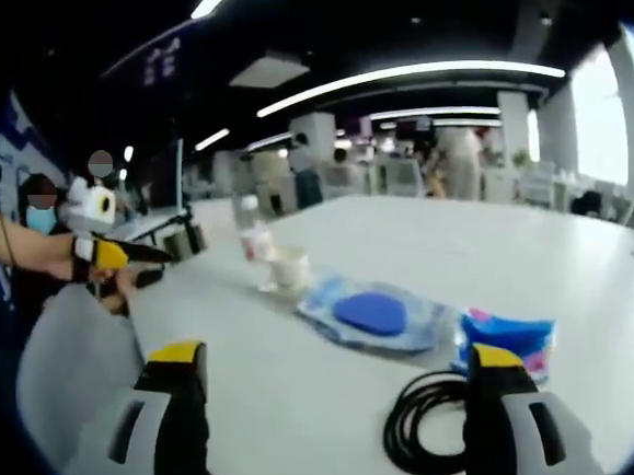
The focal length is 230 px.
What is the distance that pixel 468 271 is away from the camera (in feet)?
1.22

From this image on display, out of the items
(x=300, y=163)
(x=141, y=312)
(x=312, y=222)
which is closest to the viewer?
(x=141, y=312)

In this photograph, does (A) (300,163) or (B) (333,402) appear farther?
(A) (300,163)

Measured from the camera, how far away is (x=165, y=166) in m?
0.68

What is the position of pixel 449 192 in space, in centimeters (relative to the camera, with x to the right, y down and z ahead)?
(150.6, -53.7, 232.7)

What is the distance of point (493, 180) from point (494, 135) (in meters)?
2.93

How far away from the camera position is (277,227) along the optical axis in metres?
0.87

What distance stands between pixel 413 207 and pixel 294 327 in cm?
75.6

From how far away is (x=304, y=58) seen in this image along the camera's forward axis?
2692 mm

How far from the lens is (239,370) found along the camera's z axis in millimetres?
246

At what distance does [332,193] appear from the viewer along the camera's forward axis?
3.05 meters

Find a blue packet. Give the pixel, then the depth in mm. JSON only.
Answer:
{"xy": [508, 338], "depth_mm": 178}

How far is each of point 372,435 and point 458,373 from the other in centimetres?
10.4

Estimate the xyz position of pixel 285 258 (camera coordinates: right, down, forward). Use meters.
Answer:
(-0.051, 0.034, 0.368)

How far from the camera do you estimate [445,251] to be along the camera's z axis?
472mm

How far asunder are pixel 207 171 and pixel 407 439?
5783 mm

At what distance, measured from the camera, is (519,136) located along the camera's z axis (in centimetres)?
317.1

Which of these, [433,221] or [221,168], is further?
[221,168]

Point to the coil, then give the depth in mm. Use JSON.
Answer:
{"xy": [426, 420], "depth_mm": 146}
